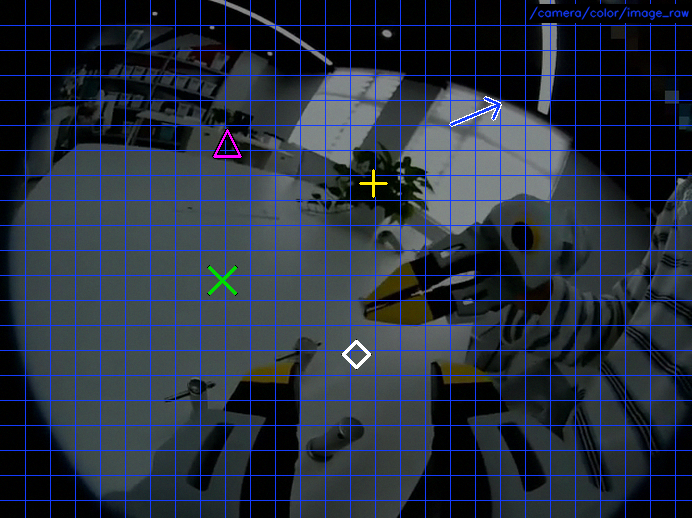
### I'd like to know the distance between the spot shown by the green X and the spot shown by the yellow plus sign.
Around 69.9 cm.

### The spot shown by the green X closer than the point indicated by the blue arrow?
yes

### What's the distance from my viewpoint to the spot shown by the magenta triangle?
Roughly 297.0 cm.

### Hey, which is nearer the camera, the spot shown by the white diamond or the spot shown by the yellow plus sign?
Should be the spot shown by the white diamond.

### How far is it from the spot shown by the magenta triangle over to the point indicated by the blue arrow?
Estimated: 407.9 cm.

